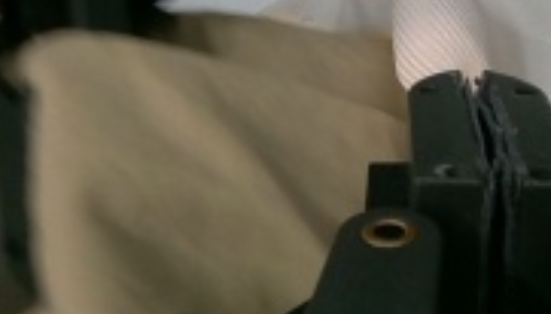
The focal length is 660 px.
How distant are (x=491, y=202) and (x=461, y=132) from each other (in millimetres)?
12

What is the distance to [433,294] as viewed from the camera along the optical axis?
6.1 cm

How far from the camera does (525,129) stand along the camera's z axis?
84 millimetres

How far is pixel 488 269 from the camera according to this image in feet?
0.259

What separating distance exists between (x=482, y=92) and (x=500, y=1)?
0.194 m

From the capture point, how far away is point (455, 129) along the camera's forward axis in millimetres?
87

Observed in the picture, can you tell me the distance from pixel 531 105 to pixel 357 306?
0.047 metres

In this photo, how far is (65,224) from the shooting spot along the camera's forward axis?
0.103 meters

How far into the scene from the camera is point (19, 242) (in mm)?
107

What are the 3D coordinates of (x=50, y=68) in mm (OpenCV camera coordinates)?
(-42, -17, 134)

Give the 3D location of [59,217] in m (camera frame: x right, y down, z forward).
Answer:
(-0.030, 0.008, 0.103)

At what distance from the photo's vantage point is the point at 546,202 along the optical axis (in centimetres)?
7.1

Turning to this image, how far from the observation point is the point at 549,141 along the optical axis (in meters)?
0.080

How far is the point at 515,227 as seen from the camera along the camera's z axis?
0.073 m

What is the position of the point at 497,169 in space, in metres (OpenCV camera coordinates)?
(0.028, 0.002, 0.081)
